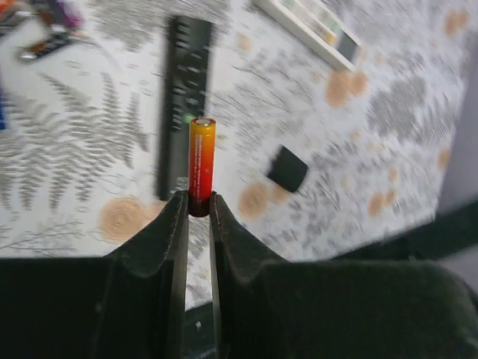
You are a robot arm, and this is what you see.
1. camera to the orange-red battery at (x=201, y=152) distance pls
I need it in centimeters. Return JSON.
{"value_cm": 13.0}
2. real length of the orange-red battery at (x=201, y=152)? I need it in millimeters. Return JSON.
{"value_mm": 44}
